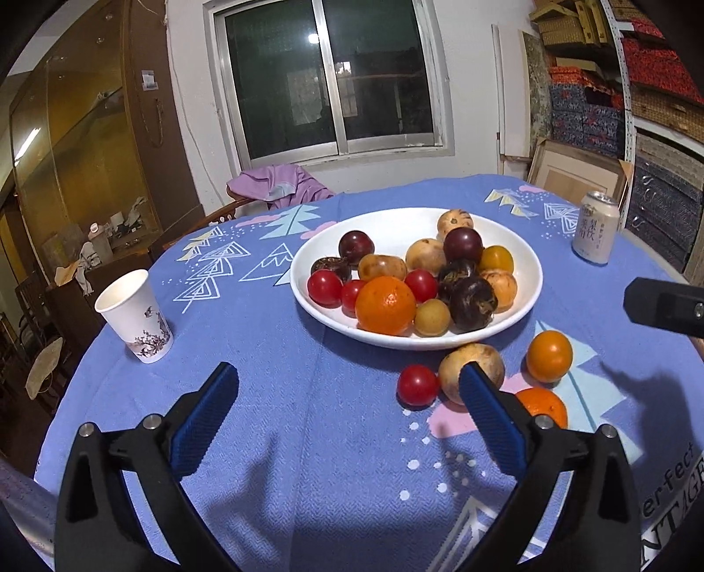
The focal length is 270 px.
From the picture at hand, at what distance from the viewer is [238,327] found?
265mm

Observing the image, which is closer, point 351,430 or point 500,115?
point 351,430

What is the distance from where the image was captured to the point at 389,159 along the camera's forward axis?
127.1 centimetres

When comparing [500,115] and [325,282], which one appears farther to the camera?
[500,115]

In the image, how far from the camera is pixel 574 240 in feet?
0.93

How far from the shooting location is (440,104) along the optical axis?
116.2 cm

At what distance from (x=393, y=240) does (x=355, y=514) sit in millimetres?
308

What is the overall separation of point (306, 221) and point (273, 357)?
0.994 ft

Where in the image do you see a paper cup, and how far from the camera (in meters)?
(133, 317), 0.202 meters

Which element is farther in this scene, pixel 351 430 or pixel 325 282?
pixel 325 282

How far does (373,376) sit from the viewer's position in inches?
7.65

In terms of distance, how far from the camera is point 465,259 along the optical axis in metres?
0.22

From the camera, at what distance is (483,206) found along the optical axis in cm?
43.7

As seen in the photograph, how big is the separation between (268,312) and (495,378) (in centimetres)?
22.4

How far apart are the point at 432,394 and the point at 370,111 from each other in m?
1.47

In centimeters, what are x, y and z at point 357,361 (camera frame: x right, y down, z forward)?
(0.7, 5.6, 20.8)

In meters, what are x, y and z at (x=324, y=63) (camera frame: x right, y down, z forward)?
(-0.119, -1.164, 1.024)

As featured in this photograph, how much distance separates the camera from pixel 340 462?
0.14 metres
